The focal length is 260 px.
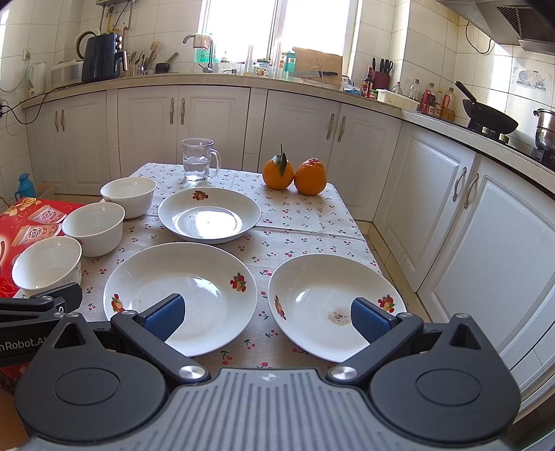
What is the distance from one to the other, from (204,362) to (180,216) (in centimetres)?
29.5

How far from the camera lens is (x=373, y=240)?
151.8cm

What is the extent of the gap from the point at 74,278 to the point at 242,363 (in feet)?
0.74

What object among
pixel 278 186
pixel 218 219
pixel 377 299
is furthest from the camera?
pixel 278 186

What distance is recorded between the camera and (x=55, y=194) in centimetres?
133.7

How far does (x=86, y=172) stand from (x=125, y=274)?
59.31 inches

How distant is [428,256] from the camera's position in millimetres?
968

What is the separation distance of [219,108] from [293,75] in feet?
1.63

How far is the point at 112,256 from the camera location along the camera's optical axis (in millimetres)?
346

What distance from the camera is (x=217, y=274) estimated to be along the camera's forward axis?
336 mm

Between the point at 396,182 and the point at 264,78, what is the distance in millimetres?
893

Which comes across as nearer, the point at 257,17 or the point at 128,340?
the point at 128,340

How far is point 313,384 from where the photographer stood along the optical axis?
5.2 centimetres

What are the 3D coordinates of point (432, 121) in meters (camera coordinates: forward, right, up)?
(0.883, 0.717, 0.515)

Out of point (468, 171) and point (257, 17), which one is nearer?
point (468, 171)

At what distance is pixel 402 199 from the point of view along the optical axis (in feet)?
4.02

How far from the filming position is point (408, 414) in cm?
3.8

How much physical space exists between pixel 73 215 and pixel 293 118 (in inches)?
45.29

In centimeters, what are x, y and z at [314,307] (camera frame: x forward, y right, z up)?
(32.3, 5.9, -8.9)

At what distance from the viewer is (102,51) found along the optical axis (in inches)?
37.12

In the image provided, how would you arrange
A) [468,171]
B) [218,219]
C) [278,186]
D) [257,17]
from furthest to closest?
[257,17]
[468,171]
[278,186]
[218,219]

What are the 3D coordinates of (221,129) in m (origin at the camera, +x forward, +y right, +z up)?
(1.248, -0.246, 0.570)
